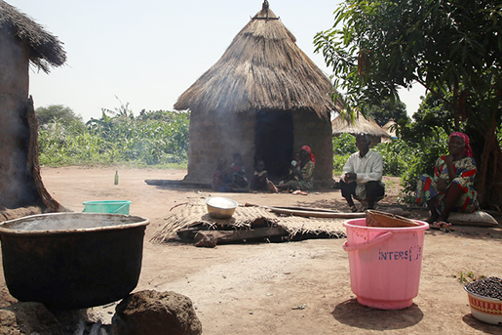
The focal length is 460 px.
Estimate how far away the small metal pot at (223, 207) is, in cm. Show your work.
Endpoints: (206, 204), (238, 204)
Actual size ≈ 32.8 cm
Apparent size = 238 − 206 = 32 px
Distance = focal length × actual size / apparent size = 460 × 32.8 / 32 = 471.5 cm
